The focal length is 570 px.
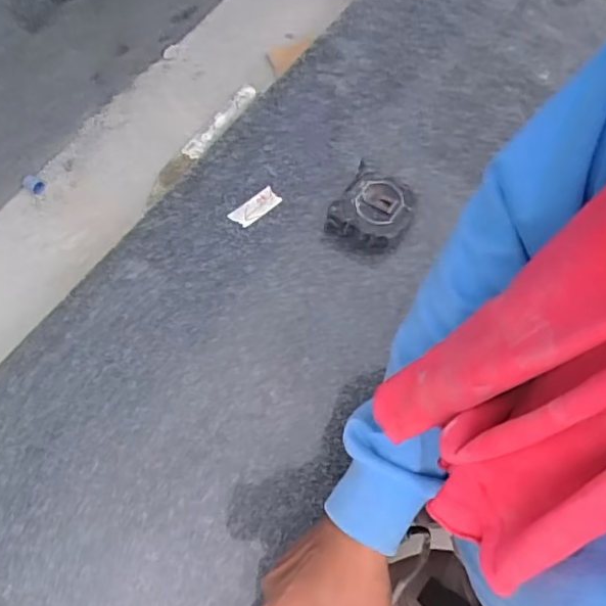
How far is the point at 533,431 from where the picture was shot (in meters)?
0.238

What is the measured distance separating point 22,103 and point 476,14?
0.589 metres

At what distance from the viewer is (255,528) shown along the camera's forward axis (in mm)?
524

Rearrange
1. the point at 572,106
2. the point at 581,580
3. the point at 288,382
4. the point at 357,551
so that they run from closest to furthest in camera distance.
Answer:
the point at 581,580
the point at 572,106
the point at 357,551
the point at 288,382

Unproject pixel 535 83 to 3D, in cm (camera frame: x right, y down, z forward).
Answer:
(29.4, -27.8, 76.7)

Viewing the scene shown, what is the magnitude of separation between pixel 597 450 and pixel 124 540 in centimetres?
43.0

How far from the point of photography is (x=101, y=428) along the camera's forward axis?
1.791 feet

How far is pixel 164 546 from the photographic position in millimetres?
510

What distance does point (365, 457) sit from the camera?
1.214ft

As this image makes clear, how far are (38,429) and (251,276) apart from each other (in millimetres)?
269

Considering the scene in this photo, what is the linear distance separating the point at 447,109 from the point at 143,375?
488mm

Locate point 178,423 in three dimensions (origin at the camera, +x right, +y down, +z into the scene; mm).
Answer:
(-125, 120, 554)

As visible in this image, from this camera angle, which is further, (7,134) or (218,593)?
(7,134)

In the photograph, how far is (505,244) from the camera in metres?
0.336

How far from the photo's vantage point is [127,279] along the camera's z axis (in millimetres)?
611

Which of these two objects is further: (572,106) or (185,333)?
(185,333)

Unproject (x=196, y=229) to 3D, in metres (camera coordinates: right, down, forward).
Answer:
(-0.121, -0.082, 0.640)

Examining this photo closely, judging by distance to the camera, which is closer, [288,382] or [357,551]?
[357,551]

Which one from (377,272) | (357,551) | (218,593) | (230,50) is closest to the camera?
(357,551)

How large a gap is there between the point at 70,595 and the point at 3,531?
0.086 metres

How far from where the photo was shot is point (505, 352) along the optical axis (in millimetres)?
249

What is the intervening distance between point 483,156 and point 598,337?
0.549 m

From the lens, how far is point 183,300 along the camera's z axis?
605 millimetres
